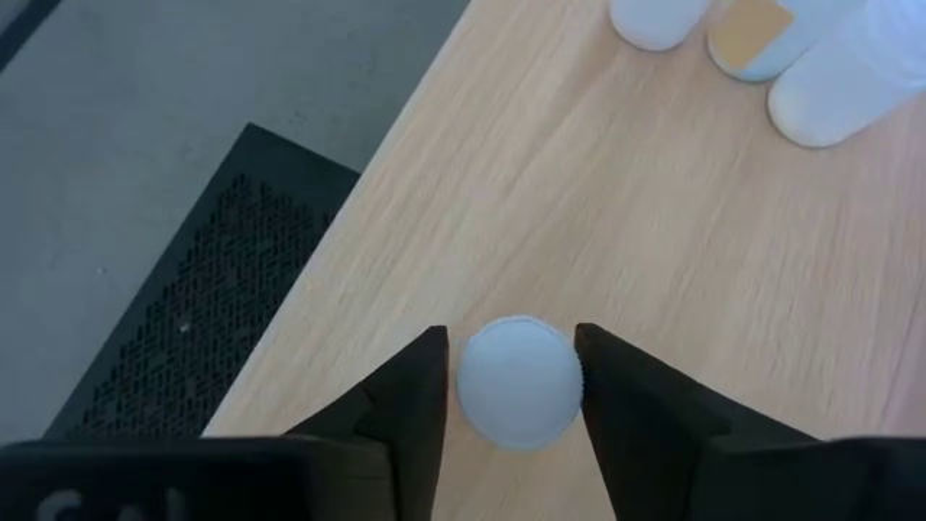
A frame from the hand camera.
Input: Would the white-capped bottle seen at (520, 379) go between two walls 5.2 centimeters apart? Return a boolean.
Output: True
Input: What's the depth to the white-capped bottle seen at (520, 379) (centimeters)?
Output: 9.2
